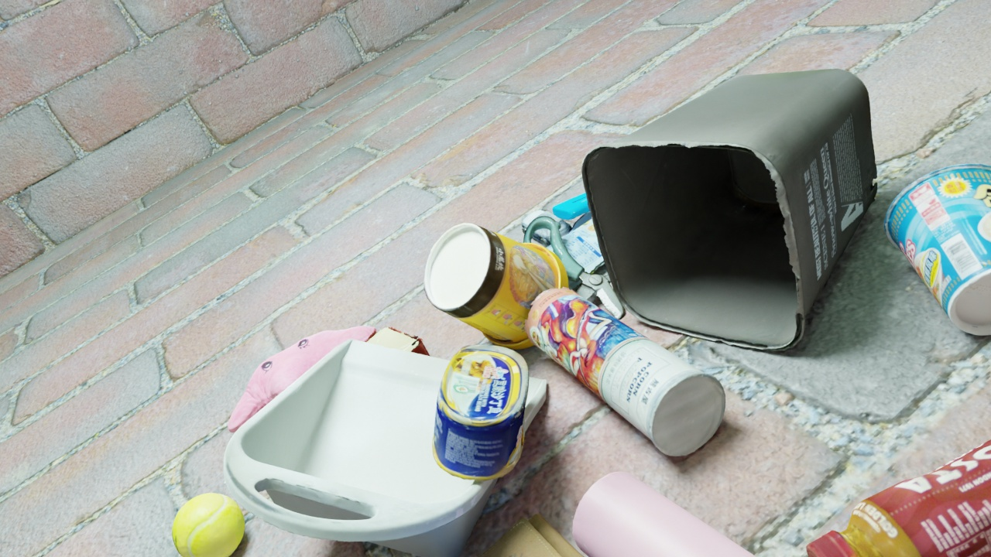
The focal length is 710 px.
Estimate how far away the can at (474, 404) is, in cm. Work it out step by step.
Edges: (487, 344), (474, 480)
Physical span across the view ≈ 11.1 cm
Span in pixels = √((487 − 474)² + (480 − 344)²) = 137 px
Distance from the camera = focal length × physical span ÷ span in pixels = 710 × 11.1 ÷ 137 = 57.5 cm
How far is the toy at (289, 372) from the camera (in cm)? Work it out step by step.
Edges: (227, 428), (374, 327)
Physical span across the view ≈ 20.7 cm
Span in pixels = √((374 − 227)² + (428 − 327)²) = 178 px
Distance from the camera = focal length × physical span ÷ span in pixels = 710 × 20.7 ÷ 178 = 82.6 cm
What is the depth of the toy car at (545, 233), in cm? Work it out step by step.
Edges: (532, 242), (563, 219)
Physical span across the view ≈ 5.1 cm
Span in pixels = √((563 − 532)² + (242 − 219)²) = 39 px
Distance from the camera = focal length × physical span ÷ span in pixels = 710 × 5.1 ÷ 39 = 92.8 cm
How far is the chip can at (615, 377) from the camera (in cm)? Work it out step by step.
Edges: (528, 315), (716, 432)
Physical span across the view ≈ 19.8 cm
Span in pixels = √((716 − 528)² + (432 − 315)²) = 221 px
Distance from the camera = focal length × physical span ÷ span in pixels = 710 × 19.8 ÷ 221 = 63.6 cm
